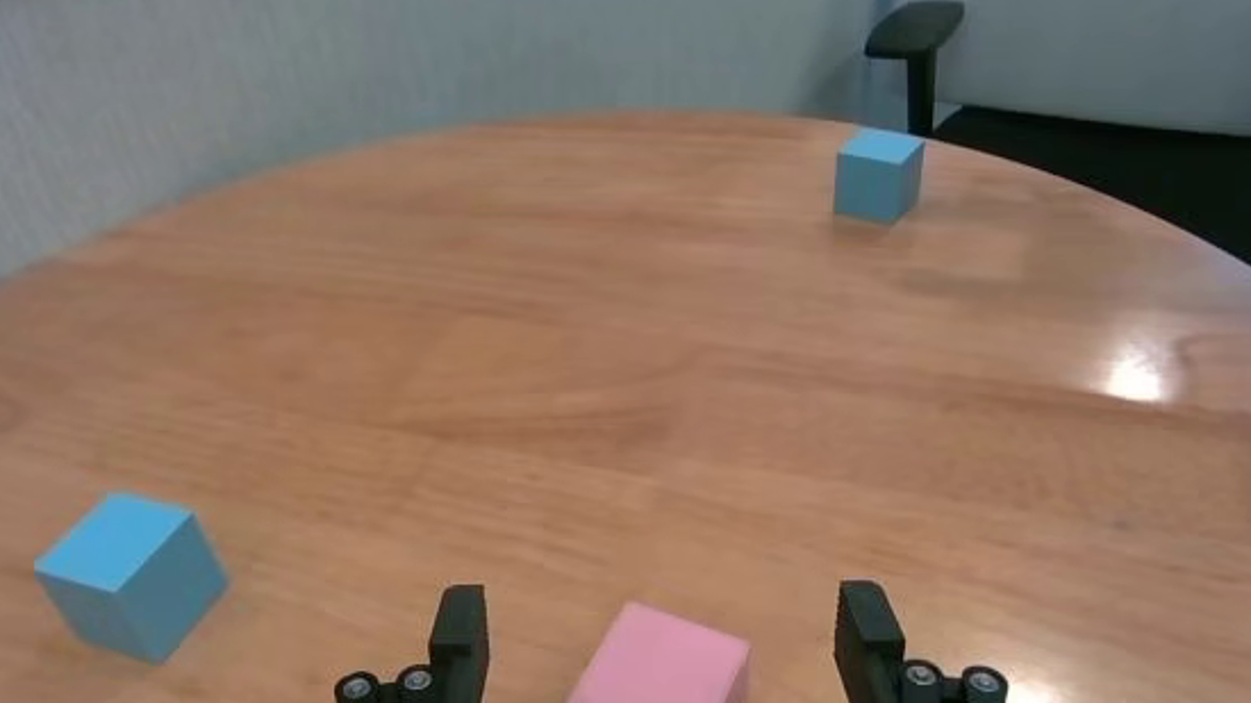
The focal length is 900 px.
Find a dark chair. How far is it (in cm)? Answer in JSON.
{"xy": [917, 30], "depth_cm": 113.5}
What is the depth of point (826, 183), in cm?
43.8
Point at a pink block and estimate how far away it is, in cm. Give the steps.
Position in the image: (663, 688)
Edges: (572, 689), (744, 689)
Size in the image = 744 - 572 = 172 px
Physical size: about 3.7 cm
Depth = focal length * physical size / size in the image = 900 * 3.7 / 172 = 19.4 cm
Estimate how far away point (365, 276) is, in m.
0.40
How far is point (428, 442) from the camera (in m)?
0.31
